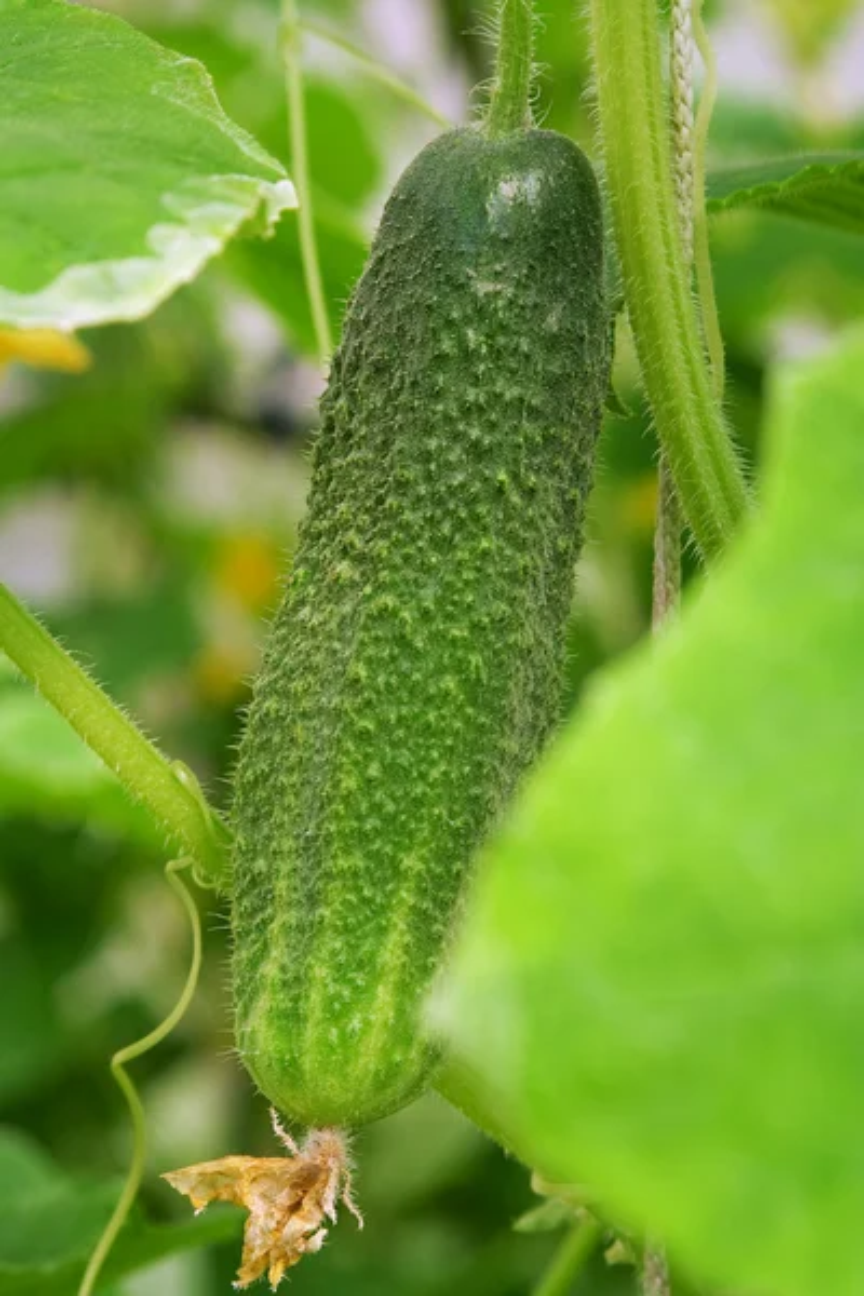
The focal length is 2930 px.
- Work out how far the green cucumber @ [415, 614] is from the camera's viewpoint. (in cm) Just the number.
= 35.6
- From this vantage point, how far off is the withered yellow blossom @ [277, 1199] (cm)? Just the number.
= 35.3
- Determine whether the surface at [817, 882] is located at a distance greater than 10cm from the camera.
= yes
